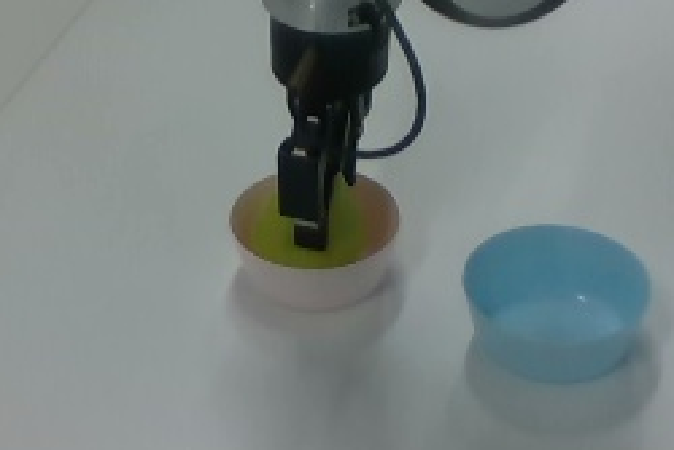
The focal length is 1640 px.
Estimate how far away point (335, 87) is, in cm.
99.7
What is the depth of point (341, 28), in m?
0.96
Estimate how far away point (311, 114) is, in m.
1.01
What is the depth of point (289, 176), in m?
1.01
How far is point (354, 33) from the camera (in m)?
0.98
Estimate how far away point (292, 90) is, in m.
1.01
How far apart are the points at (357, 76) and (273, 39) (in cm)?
5.6
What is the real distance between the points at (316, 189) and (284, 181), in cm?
2.1
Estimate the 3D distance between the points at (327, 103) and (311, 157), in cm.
3.5
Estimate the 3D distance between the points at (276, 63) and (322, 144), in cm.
5.9
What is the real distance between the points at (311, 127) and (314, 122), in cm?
0.4
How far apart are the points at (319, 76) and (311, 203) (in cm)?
8.1
